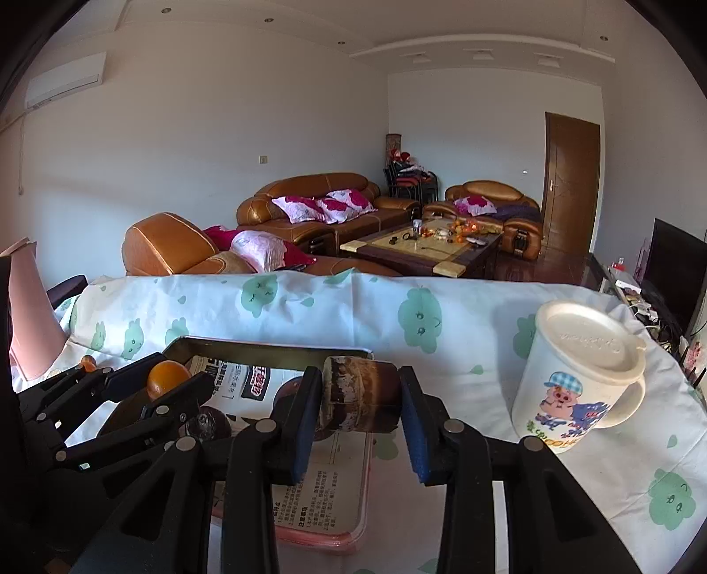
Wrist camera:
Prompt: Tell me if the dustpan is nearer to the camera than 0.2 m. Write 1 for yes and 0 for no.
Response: no dustpan visible

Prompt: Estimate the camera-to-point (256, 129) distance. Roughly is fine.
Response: 2.24 m

